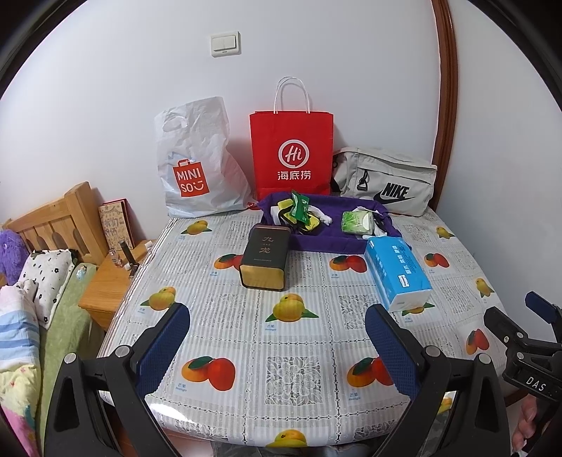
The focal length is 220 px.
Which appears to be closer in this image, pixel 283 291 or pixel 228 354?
pixel 228 354

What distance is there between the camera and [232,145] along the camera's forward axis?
64.5 cm

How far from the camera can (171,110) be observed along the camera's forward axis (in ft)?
1.276

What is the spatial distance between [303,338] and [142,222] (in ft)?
2.673

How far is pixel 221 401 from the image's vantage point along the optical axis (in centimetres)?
23.5

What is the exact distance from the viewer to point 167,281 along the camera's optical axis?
0.414 m

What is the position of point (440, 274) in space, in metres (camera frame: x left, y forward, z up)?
(-0.390, 0.404, -0.071)

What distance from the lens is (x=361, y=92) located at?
54.4 cm

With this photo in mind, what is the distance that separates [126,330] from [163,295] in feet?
0.361

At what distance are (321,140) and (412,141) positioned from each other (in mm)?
423

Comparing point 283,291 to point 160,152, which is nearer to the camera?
point 283,291

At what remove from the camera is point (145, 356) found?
63 millimetres

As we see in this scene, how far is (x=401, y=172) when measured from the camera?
0.558m

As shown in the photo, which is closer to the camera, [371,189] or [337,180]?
[371,189]

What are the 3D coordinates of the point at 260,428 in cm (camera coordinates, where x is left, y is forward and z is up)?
(2.2, 20.5, -24.0)

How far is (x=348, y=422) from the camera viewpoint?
0.670ft

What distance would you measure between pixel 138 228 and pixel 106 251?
201 millimetres

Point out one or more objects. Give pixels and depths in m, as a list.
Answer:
- purple fabric tray [327,243]: 0.464 m
- blue plastic-wrapped tissue pack [399,276]: 0.336 m
- fruit-print tablecloth [246,327]: 0.334 m
